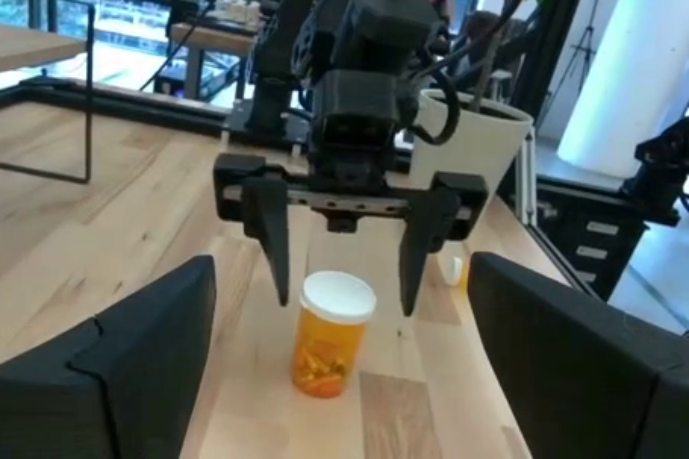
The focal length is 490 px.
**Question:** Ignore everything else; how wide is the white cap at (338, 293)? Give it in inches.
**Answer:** approximately 1.7 inches

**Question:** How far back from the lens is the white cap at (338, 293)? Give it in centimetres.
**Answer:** approximately 29.5 centimetres

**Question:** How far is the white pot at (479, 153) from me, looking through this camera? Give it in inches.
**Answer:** approximately 21.6 inches

